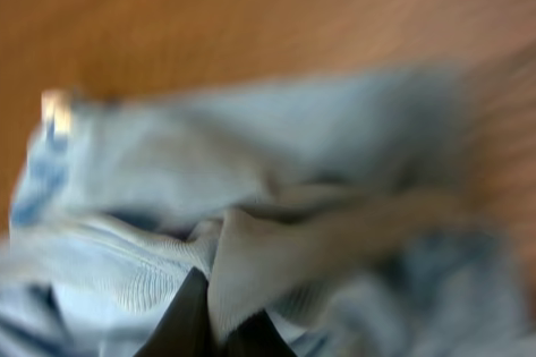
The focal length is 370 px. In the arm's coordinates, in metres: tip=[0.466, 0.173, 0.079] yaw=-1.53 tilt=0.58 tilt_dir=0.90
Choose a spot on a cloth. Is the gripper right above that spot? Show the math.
Cloth: at (278, 185)
Going straight down, the gripper lands at: (279, 231)
Gap right in the image ≈ -0.004 m
Gap up in the image ≈ 0.017 m
Image right, in the arm's axes = (cos(yaw), sin(yaw)) = (cos(-1.53), sin(-1.53)) = (0.041, -0.999)
Image up, in the arm's axes = (-sin(yaw), cos(yaw)) = (0.999, 0.041)
Move = gap right * image right + gap up * image up = -0.004 * (0.041, -0.999) + 0.017 * (0.999, 0.041) = (0.017, 0.005) m
Target = tip + move = (0.466, 0.173) + (0.017, 0.005) = (0.483, 0.178) m
Distance to move = sqrt(0.017^2 + 0.005^2) = 0.018 m
Lined up (within 0.02 m)? 0.018 < 0.02, so yes
